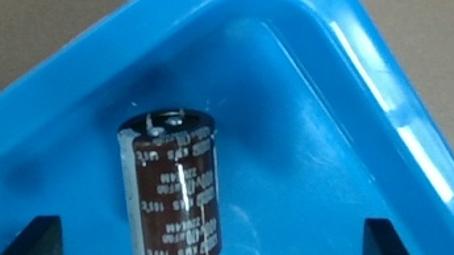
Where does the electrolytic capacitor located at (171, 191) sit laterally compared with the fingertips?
left by 0.011 m
